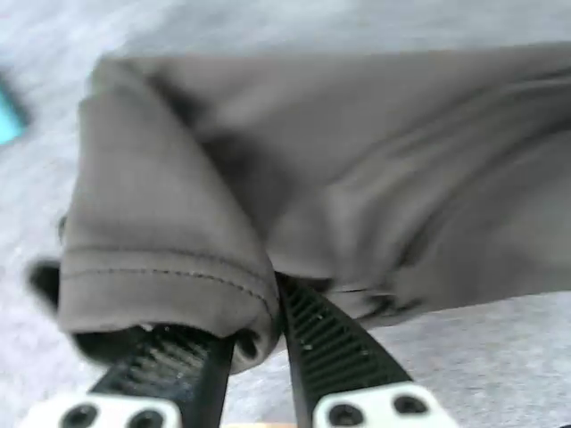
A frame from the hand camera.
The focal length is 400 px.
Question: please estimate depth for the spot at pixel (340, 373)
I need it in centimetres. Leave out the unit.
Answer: 8.2

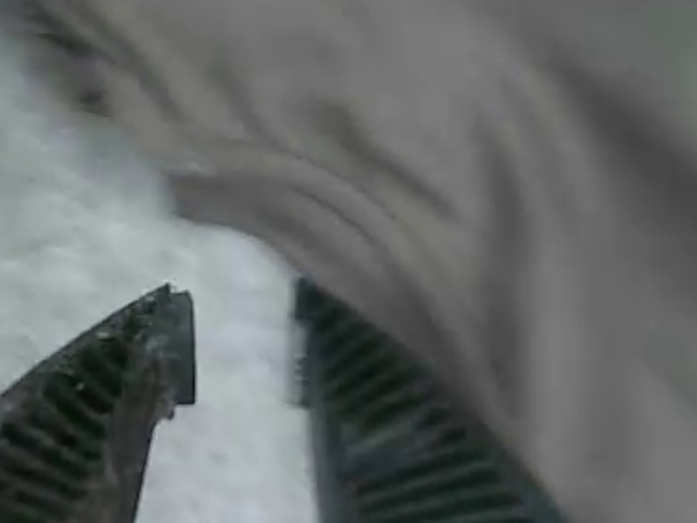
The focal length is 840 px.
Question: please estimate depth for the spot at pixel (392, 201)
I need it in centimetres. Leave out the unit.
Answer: 18.3

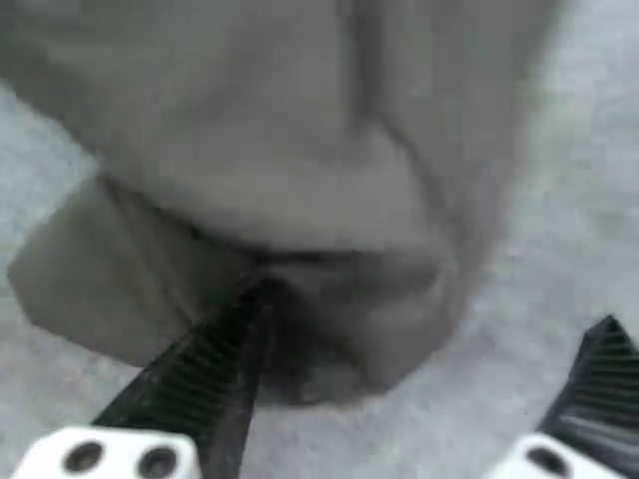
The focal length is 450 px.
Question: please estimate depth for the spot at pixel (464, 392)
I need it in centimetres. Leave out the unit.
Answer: 17.3

